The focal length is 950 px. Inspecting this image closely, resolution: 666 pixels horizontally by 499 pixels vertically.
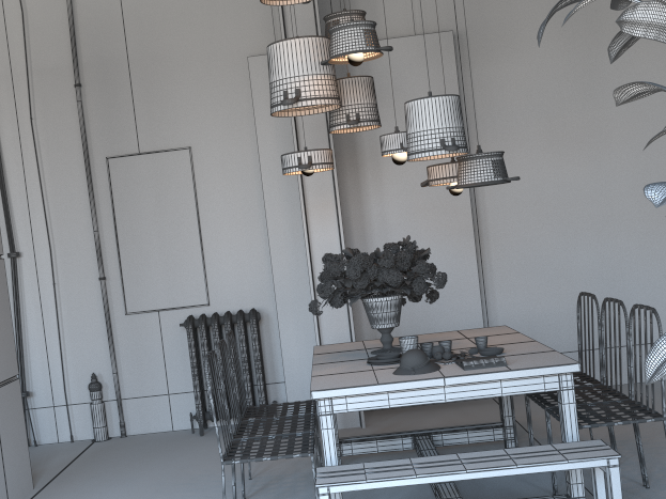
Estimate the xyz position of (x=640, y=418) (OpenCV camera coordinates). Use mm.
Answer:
(1454, 802, 4575)

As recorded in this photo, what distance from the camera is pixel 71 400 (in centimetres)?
789

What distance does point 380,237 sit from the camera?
772 centimetres

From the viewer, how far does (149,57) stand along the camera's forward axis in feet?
25.8

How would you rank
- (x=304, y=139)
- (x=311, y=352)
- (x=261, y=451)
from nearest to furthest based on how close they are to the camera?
(x=261, y=451) → (x=304, y=139) → (x=311, y=352)

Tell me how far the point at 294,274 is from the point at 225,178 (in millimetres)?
993

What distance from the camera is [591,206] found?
25.9ft

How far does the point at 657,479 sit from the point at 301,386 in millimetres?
3256

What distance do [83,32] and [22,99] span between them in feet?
2.49

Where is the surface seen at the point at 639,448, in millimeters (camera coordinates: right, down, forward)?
(1589, 1035, 5012)

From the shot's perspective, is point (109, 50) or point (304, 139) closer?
point (304, 139)

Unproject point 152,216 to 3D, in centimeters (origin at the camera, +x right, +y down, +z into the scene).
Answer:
(-151, -28, 787)

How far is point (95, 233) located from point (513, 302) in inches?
138

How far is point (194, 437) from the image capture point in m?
7.53

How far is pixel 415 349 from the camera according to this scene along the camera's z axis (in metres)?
4.61

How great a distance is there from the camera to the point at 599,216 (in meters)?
7.91

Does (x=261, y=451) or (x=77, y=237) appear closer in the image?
(x=261, y=451)

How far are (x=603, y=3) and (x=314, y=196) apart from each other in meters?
2.86

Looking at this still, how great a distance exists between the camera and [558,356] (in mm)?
4644

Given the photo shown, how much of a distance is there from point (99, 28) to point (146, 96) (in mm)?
689

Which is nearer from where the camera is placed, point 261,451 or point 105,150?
point 261,451

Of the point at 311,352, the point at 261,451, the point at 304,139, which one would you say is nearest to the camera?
the point at 261,451

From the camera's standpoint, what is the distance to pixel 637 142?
25.9 feet
